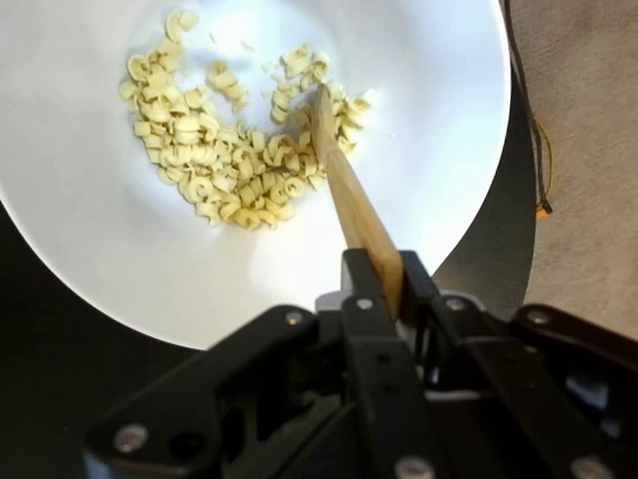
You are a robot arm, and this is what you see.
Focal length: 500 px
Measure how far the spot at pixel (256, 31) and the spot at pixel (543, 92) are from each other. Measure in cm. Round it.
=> 117 cm
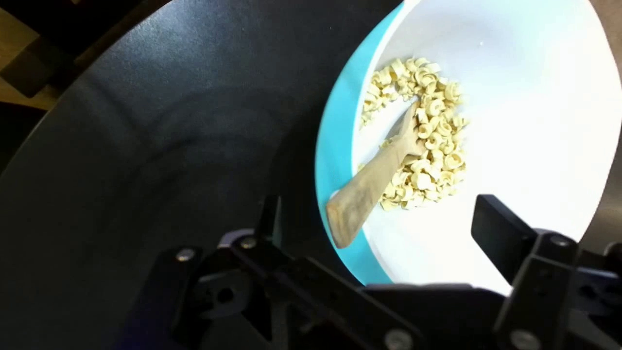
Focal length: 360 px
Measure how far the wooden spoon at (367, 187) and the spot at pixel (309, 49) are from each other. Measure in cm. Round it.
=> 21 cm
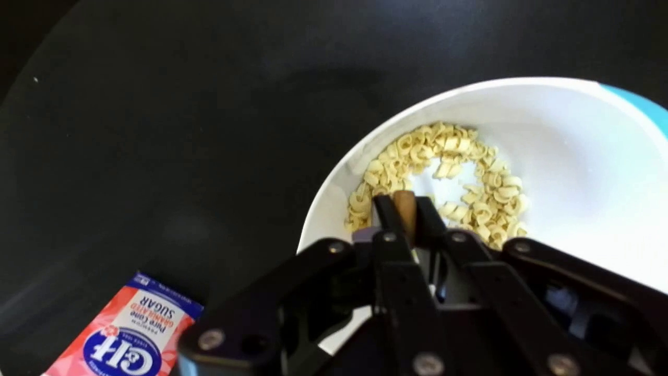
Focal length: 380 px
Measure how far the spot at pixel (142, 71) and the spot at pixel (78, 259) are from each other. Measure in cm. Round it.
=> 25 cm
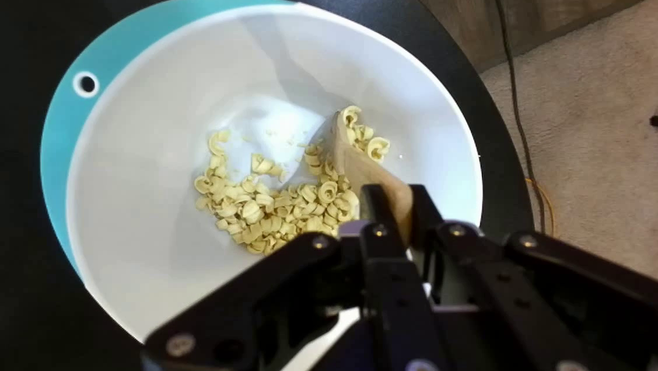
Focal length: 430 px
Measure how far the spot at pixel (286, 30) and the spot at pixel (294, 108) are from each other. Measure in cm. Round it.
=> 13 cm
